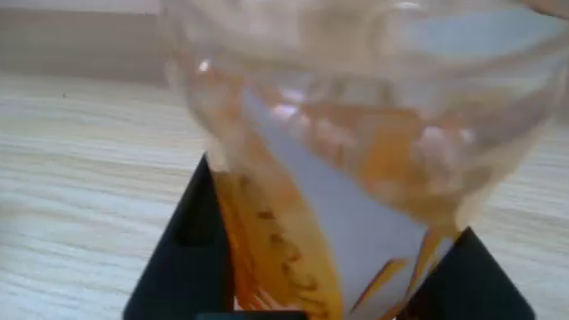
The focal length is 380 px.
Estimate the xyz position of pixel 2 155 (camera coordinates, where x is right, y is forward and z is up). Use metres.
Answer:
(-0.201, 0.261, 0.003)

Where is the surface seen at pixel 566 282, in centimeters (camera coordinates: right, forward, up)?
(13.1, 17.5, -5.7)

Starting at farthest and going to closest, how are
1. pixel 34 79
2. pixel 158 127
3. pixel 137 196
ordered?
pixel 34 79
pixel 158 127
pixel 137 196

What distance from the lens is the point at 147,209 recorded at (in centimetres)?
21.9

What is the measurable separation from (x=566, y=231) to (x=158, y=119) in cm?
26.1

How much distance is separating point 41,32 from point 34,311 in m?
0.331

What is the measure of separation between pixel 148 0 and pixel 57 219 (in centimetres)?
27.1

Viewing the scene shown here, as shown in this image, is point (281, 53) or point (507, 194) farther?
point (281, 53)

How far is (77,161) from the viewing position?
0.252 metres

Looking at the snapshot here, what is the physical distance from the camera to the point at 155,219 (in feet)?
0.700

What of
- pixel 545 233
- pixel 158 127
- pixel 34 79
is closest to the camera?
pixel 545 233

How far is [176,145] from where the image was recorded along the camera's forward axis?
0.255 m

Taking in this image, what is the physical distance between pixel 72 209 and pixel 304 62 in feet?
0.611

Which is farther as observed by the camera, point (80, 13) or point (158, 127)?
point (80, 13)

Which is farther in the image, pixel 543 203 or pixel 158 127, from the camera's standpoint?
pixel 158 127

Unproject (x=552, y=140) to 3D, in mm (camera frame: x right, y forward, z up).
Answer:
(170, 235, 12)

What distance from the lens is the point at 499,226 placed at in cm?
19.6

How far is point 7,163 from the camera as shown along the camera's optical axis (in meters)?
0.255

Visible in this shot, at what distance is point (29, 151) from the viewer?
0.858ft

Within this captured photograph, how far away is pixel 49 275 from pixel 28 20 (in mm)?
358

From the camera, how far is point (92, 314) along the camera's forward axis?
17.8cm

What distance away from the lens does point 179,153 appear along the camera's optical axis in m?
0.249

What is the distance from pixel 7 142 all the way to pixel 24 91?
0.070 meters
